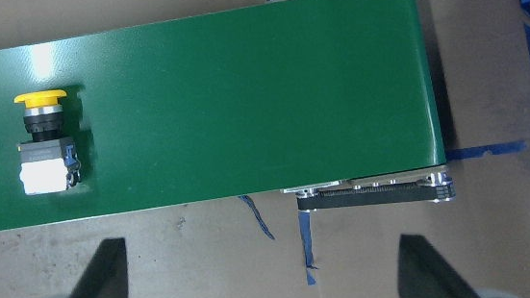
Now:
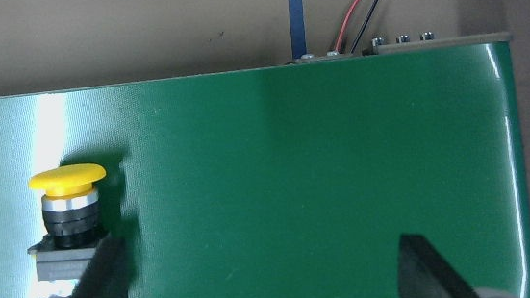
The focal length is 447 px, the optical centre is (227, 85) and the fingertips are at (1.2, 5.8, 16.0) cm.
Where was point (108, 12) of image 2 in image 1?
out of view
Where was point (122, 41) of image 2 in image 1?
[142, 7]
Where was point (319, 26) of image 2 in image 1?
out of view
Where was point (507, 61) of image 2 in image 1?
out of view
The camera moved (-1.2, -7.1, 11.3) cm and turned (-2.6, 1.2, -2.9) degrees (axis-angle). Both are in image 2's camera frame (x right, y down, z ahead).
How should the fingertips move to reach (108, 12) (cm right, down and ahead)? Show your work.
Same point in image 1: out of view, so can't triangulate
Depth by eye ≈ 33.0 cm
Right of the camera = (x - centre x) × depth / focal length = (108 - 227) × 33.0 / 447 = -8.8 cm
Down from the camera = (y - centre y) × depth / focal length = (12 - 85) × 33.0 / 447 = -5.4 cm
From the fingertips = (right, down, depth) - fingertips = (-8.8, -5.4, 33.0) - (1.2, 5.8, 16.0) = (-10.0, -11.2, 17.0) cm
Between the fingers? no
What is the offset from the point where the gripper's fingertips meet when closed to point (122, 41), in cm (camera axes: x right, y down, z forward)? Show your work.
Same point in image 1: (142, 7)
Lens distortion: small
Without the rotation = (142, 7) rotated by (2.6, -1.2, 2.9) degrees = (136, -19)
Parallax in y = -19 - 41 = -60 px
Pixels from centre = -19 - 85 = -104 px
Depth = (focal length × move down - pixels from centre × move ahead) / parallax = (447 × (-7.1) - (-104) × 11.3) / (-60) = (-3173.7 - (-1175.2)) / (-60) = -1998.5 / (-60) = 33.3 cm
Right of the camera = (x - centre x) × depth / focal length = (122 - 227) × 33.3 / 447 = -7.8 cm
Down from the camera = (y - centre y) × depth / focal length = (41 - 85) × 33.3 / 447 = -3.3 cm
From the fingertips = (right, down, depth) - fingertips = (-7.8, -3.3, 33.3) - (1.2, 5.8, 16.0) = (-9.0, -9.1, 17.3) cm
Between the fingers? no
